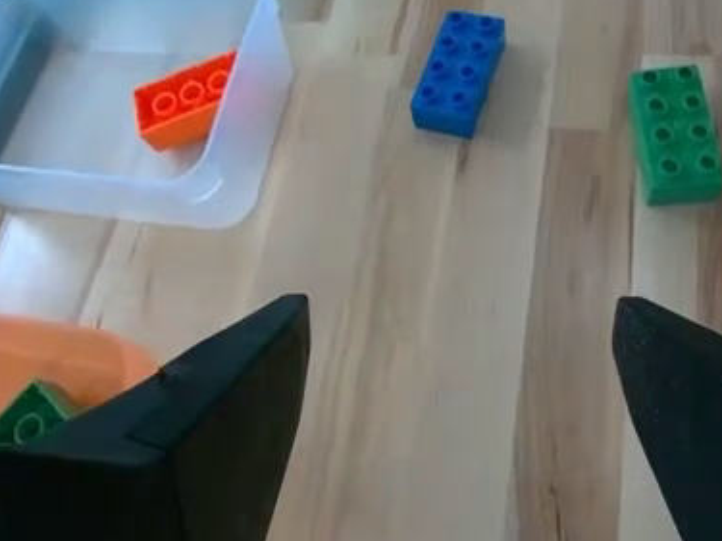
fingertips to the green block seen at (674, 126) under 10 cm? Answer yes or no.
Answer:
no
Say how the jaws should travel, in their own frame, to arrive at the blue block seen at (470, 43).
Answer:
right by 1.6 cm, up by 3.2 cm, forward by 23.0 cm
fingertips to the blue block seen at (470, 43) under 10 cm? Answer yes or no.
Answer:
no
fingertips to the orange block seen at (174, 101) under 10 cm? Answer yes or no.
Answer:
no
